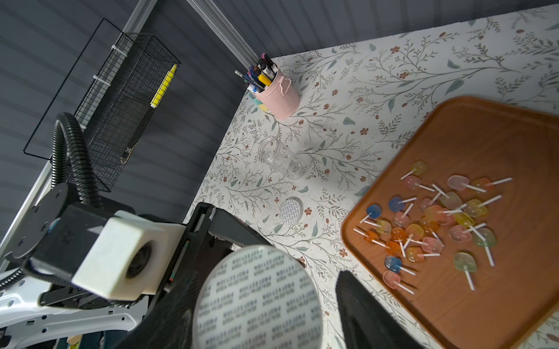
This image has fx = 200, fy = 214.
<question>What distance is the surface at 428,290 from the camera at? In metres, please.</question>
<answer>Around 0.275 m.</answer>
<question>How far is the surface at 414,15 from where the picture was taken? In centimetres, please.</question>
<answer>Around 41.4 cm.</answer>
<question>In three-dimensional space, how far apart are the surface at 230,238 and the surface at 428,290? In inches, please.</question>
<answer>Around 11.8 in.</answer>
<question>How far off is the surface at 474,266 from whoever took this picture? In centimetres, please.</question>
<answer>Around 25.4 cm.</answer>
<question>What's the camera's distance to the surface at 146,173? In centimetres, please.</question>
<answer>Around 66.0 cm.</answer>
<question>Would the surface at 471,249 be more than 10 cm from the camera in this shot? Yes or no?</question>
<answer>Yes.</answer>
